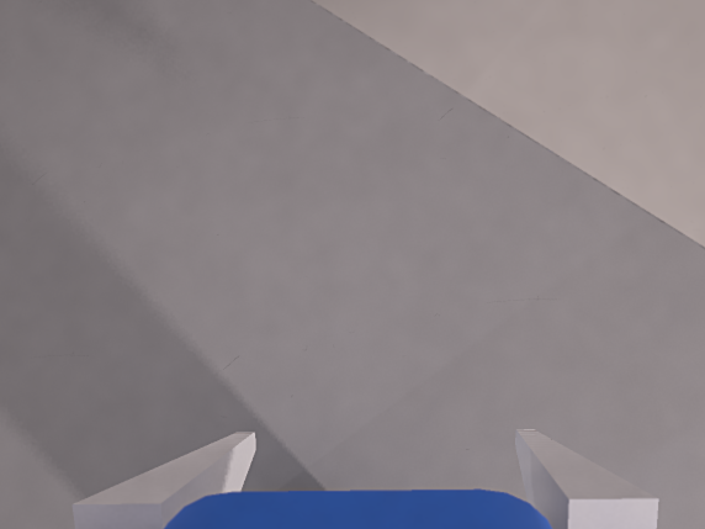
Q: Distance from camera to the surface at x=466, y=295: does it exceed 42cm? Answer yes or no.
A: No.
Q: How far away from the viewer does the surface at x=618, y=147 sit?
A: 118.1cm.
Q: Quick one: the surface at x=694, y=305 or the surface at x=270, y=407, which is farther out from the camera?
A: The surface at x=270, y=407.
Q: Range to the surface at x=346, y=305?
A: 27.0cm.
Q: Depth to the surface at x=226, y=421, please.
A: 26.9cm.
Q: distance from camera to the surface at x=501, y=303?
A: 25.1cm.
